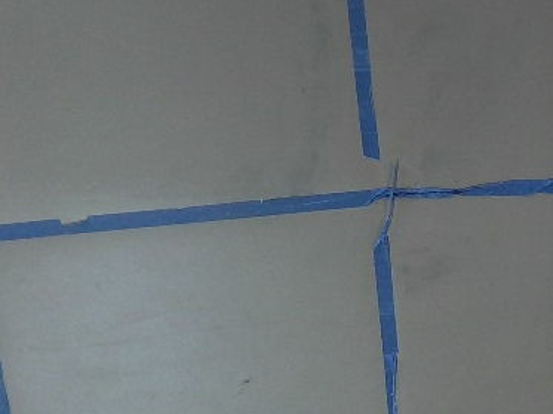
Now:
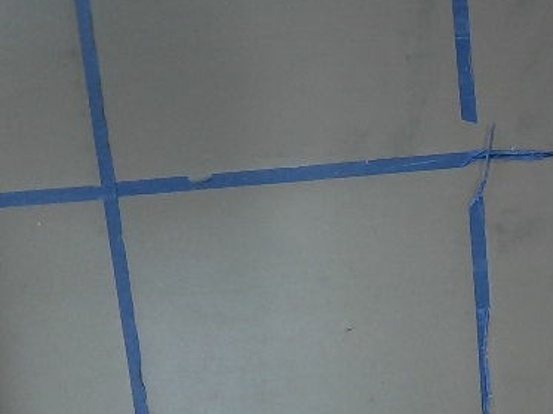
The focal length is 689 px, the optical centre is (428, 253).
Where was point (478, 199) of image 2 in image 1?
[383, 239]
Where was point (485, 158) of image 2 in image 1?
[389, 196]
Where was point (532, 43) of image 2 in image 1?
[436, 76]
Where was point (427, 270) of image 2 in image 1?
[331, 316]
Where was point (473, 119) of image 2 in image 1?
[376, 155]
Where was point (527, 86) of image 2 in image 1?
[431, 121]
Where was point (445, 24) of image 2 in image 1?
[343, 55]
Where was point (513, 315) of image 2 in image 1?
[423, 359]
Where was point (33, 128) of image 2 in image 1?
out of view
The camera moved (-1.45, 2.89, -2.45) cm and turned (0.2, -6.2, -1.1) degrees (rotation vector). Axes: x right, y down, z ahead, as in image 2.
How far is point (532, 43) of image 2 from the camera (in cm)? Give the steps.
In image 1: (436, 76)
Lens distortion: small
Without the rotation = (436, 76) rotated by (-0.2, 6.2, 1.1) degrees = (514, 78)
Shift in y = 78 - 43 = 35 px
Pixels from centre = 78 - 253 = -175 px
Depth = (focal length · move down - pixels from centre · move ahead) / shift = (689 · 2.89 - (-175) · (-2.45)) / 35 = (1991.21 - 428.75) / 35 = 1562.46 / 35 = 44.6 cm
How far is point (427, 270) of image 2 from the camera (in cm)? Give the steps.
In image 1: (331, 316)
Lens distortion: small
Without the rotation = (331, 316) rotated by (-0.2, 6.2, 1.1) degrees = (405, 317)
Shift in y = 317 - 270 = 47 px
Pixels from centre = 317 - 253 = 64 px
Depth = (focal length · move down - pixels from centre · move ahead) / shift = (689 · 2.89 - 64 · (-2.45)) / 47 = (1991.21 - (-156.8)) / 47 = 2148.01 / 47 = 45.7 cm
